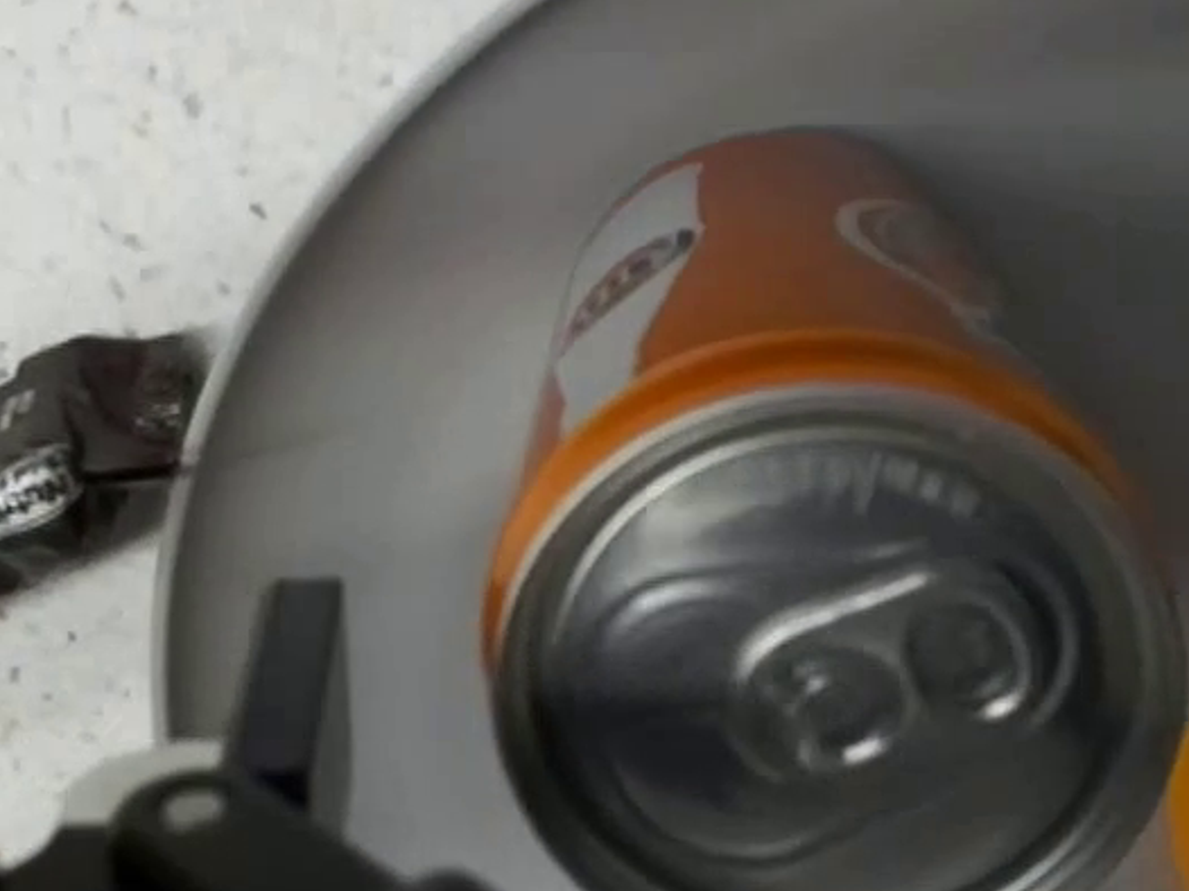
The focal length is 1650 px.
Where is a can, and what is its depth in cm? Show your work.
Pixel: (832, 623)
Endpoints: (511, 775), (1059, 402)
Size in pixels = √((1059 - 511)² + (775 - 402)²) = 663 px
Real size ≈ 5.4 cm
Distance = focal length · real size / size in pixels = 1650 · 5.4 / 663 = 13.4 cm
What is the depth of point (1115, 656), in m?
0.129
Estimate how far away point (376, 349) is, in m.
0.230
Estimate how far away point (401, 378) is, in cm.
23.2
